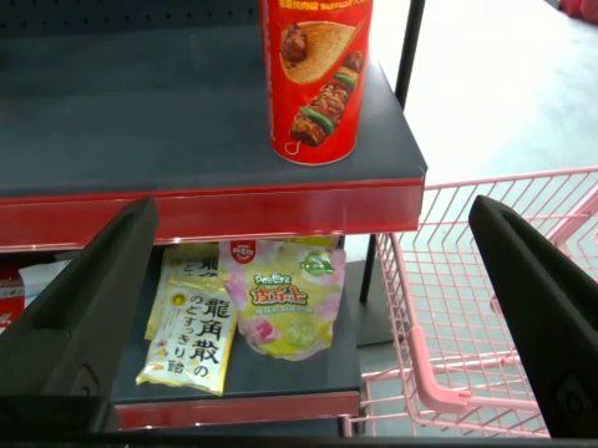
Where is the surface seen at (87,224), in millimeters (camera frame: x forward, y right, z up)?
(282, -152, -1)

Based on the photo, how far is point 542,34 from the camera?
2.591 metres

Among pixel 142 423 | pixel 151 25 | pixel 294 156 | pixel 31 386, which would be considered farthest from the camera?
pixel 142 423

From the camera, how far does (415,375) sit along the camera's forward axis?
0.428 m

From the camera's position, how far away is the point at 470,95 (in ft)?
7.123

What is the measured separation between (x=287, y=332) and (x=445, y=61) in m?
2.246

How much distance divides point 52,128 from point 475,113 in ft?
6.947

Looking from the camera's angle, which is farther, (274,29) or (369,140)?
(369,140)

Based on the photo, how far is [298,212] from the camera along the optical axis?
0.971 ft

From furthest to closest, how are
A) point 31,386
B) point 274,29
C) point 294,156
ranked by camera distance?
1. point 294,156
2. point 274,29
3. point 31,386

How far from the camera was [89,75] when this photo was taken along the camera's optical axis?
1.293ft

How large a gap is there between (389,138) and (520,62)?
8.336 ft

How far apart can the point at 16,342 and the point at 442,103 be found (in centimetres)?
228.8

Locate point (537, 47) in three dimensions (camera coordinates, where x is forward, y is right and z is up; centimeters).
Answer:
(248.5, 144.5, 107.1)

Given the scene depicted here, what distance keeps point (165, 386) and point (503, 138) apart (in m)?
1.909

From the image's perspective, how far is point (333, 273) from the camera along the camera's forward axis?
0.551 metres

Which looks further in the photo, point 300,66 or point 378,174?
point 378,174

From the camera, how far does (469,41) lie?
8.228ft

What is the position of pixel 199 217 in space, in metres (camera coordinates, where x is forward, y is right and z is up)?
(0.288, -0.072, 0.004)

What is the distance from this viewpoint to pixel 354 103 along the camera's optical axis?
0.902ft

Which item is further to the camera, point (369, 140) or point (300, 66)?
point (369, 140)

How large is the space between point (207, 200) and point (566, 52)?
114.43 inches

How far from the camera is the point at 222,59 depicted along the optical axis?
1.379 ft
